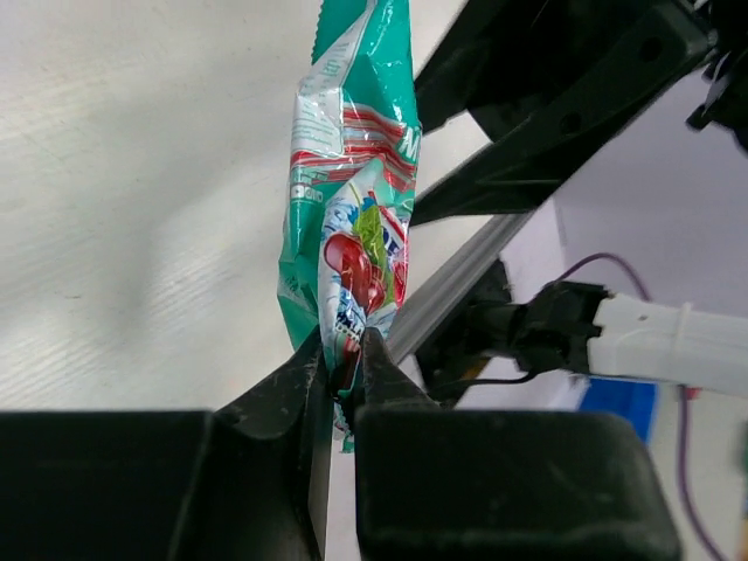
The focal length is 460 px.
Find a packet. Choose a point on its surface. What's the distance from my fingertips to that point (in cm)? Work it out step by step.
Where the fingertips would meet: pixel (348, 336), depth ≈ 14.9 cm
Packet: pixel (357, 127), depth ≈ 14.7 cm
Forward = object depth - fingertip depth = 14.7 - 14.9 = -0.2 cm
Right of the fingertips ≈ 0.3 cm
Down from the fingertips ≈ -6.7 cm
Total distance = √(forward² + right² + down²) = √((-0.2)² + 0.3² + (-6.7)²) = 6.7 cm
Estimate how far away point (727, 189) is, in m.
0.552
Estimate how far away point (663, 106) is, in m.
0.541
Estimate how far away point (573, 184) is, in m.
0.663
